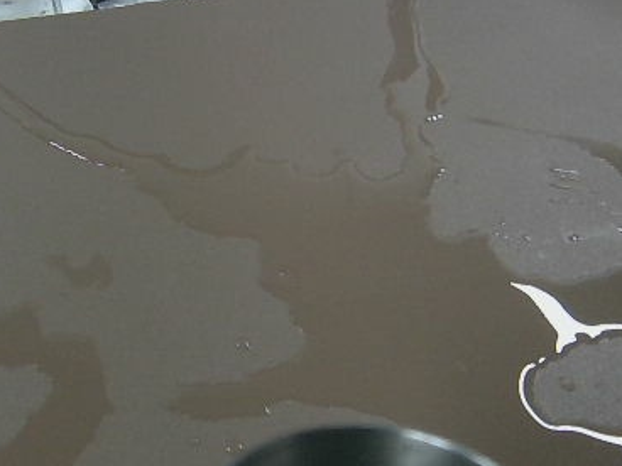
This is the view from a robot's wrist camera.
In camera coordinates, the spot at (88, 368) has a depth of 24.9 centimeters.
In camera coordinates, the spot at (296, 279) has a depth of 28.0 centimeters.
In camera coordinates, the spot at (316, 98) has a depth of 37.0 centimeters.
